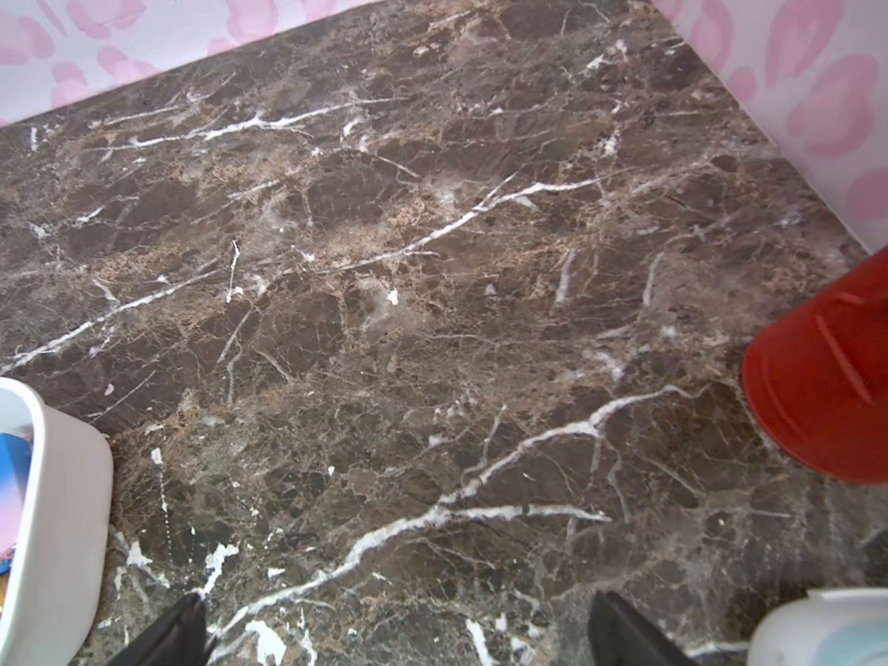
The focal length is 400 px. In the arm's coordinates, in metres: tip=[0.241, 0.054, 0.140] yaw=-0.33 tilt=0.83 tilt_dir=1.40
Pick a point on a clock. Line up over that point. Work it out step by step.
Clock: pixel (860, 647)
Going straight down, the gripper lands at: (438, 546)
Gap right in the picture ≈ 0.166 m
Gap up in the picture ≈ -0.029 m
Picture right, in the arm's axes = (cos(yaw), sin(yaw)) = (cos(-0.33), sin(-0.33)) = (0.946, -0.324)
Picture up, in the arm's axes = (-sin(yaw), cos(yaw)) = (0.324, 0.946)
Move = gap right * picture right + gap up * picture up = 0.166 * (0.946, -0.324) + (-0.029) * (0.324, 0.946) = (0.148, -0.081) m
New position = tip + move = (0.241, 0.054) + (0.148, -0.081) = (0.389, -0.027) m
Length of the move = sqrt(0.148^2 + (-0.081)^2) = 0.169 m
Lined up before the move (within 0.02 m)? 0.169 >= 0.02, so no
